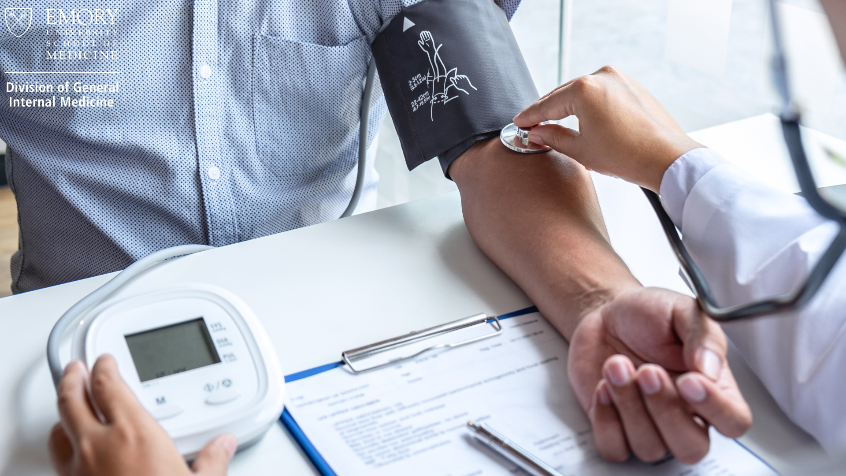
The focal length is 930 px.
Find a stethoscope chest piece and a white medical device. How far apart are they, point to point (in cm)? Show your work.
Stethoscope chest piece: pixel (520, 140), depth ≈ 77.1 cm
White medical device: pixel (185, 357), depth ≈ 57.3 cm
Offset in the image plane ≈ 27.5 cm
Depth offset = 77.1 - 57.3 = 19.8 cm
Straight-line distance = sqrt(offset in the image plane^2 + depth offset^2) = sqrt(27.5^2 + 19.8^2) = 33.9 cm
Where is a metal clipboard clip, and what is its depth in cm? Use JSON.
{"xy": [417, 338], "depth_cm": 62.2}
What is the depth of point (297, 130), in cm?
93.9
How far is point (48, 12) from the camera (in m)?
0.86
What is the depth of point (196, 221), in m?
0.92
